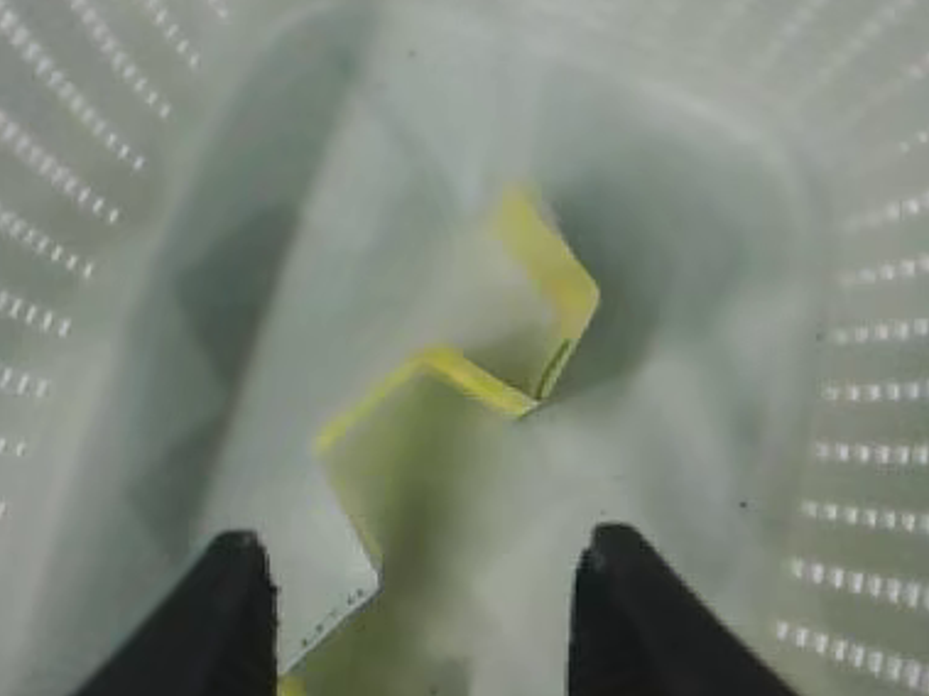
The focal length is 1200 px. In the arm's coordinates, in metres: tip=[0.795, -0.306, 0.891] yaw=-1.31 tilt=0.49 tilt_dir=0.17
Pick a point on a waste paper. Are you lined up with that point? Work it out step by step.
Waste paper: pixel (435, 498)
Where the gripper would land: (383, 486)
Offset right in the picture ≈ 0.010 m
Offset up in the picture ≈ -0.003 m
Picture right, in the arm's axes = (cos(yaw), sin(yaw)) = (cos(-1.31), sin(-1.31)) = (0.258, -0.966)
Picture up, in the arm's axes = (-sin(yaw), cos(yaw)) = (0.966, 0.258)
Move = offset right · picture right + offset up · picture up = 0.010 · (0.258, -0.966) + (-0.003) · (0.966, 0.258) = (0.000, -0.010) m
Goal = tip + move = (0.795, -0.306) + (0.000, -0.010) = (0.795, -0.316) m
Length of the move = √(0.000² + (-0.010)²) = 0.010 m
Lined up (within 0.02 m)? 0.010 < 0.02, so yes
